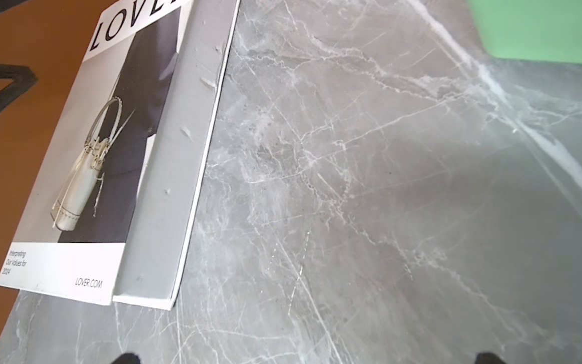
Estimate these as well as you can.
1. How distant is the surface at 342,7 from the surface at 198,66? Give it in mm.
111 millimeters
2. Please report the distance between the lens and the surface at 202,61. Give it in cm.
25.7 centimeters
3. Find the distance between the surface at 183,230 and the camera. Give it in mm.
233 millimeters
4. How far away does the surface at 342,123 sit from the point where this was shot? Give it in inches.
7.6 inches
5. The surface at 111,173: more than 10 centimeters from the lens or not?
yes
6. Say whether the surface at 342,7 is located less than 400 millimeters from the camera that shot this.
yes
